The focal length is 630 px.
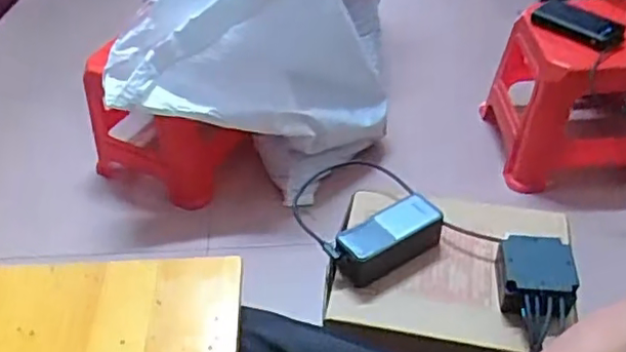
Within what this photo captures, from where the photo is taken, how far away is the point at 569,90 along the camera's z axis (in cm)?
121.7

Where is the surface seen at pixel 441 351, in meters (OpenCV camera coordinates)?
(0.137, 0.190, 0.684)

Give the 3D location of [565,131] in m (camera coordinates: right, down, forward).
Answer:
(0.476, -0.081, 1.252)

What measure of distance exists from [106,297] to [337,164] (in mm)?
771

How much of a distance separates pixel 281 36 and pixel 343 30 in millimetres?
124

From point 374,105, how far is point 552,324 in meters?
0.665

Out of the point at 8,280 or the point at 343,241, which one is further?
the point at 343,241

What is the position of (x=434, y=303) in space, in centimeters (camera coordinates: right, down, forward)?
(14.1, 14.9, 74.4)

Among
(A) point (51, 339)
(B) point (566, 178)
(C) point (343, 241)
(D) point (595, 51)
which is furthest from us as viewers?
(B) point (566, 178)

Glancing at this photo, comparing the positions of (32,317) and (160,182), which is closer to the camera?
(32,317)

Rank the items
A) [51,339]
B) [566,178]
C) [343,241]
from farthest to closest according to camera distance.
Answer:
[566,178]
[343,241]
[51,339]

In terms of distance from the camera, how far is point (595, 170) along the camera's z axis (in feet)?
4.181

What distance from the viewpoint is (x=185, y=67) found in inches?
42.97

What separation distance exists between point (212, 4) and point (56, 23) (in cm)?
87.5

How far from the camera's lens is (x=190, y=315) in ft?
1.685

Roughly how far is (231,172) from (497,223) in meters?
0.580

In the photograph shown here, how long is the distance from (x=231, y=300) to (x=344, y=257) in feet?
0.842

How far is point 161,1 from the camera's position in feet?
3.503

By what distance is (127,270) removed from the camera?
21.55 inches

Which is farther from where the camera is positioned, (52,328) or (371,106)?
(371,106)

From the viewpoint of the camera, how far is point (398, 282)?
2.508 ft

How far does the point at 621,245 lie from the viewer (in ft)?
3.777

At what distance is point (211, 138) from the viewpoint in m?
1.181
